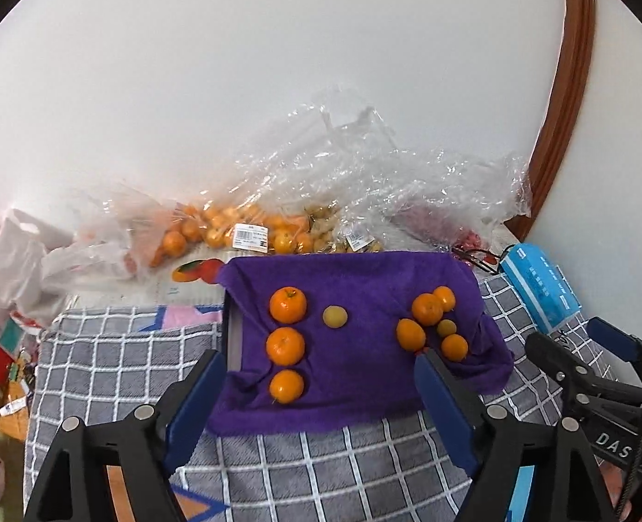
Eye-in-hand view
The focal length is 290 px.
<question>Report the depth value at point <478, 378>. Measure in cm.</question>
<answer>about 26.0 cm</answer>
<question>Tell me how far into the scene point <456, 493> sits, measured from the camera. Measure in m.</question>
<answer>about 0.192 m</answer>
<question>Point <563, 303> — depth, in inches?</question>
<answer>about 12.5 in</answer>
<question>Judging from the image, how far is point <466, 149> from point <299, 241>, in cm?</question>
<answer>about 38.3 cm</answer>
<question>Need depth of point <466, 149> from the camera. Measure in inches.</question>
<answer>about 19.2 in</answer>
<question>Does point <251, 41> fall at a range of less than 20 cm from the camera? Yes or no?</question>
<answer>no</answer>
